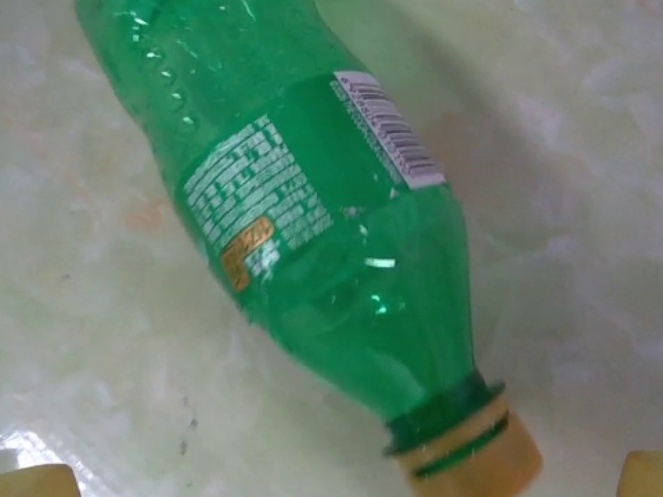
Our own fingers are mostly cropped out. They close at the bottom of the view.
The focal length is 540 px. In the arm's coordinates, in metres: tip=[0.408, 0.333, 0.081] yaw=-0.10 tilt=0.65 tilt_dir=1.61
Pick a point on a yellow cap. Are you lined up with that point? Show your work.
Yellow cap: at (467, 490)
Spot straight below the gripper: (371, 444)
Offset right in the picture ≈ 0.022 m
Offset up in the picture ≈ -0.006 m
Picture right, in the arm's axes = (cos(yaw), sin(yaw)) = (cos(-0.10), sin(-0.10)) = (0.995, -0.100)
Picture up, in the arm's axes = (-sin(yaw), cos(yaw)) = (0.100, 0.995)
Move = offset right × picture right + offset up × picture up = 0.022 × (0.995, -0.100) + (-0.006) × (0.100, 0.995) = (0.021, -0.008) m
Goal = tip + move = (0.408, 0.333) + (0.021, -0.008) = (0.429, 0.325) m
Length of the move = √(0.021² + (-0.008)²) = 0.022 m
Lined up (within 0.02 m)? 0.022 ≥ 0.02, so no
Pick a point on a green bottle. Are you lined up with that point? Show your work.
Green bottle: at (316, 206)
Spot straight below the gripper: (371, 444)
Offset right in the picture ≈ -0.005 m
Offset up in the picture ≈ 0.051 m
Picture right, in the arm's axes = (cos(yaw), sin(yaw)) = (cos(-0.10), sin(-0.10)) = (0.995, -0.100)
Picture up, in the arm's axes = (-sin(yaw), cos(yaw)) = (0.100, 0.995)
Move = offset right × picture right + offset up × picture up = -0.005 × (0.995, -0.100) + 0.051 × (0.100, 0.995) = (0.000, 0.051) m
Goal = tip + move = (0.408, 0.333) + (0.000, 0.051) = (0.408, 0.384) m
Length of the move = √(0.000² + 0.051²) = 0.051 m
Lined up (within 0.02 m)? 0.051 ≥ 0.02, so no
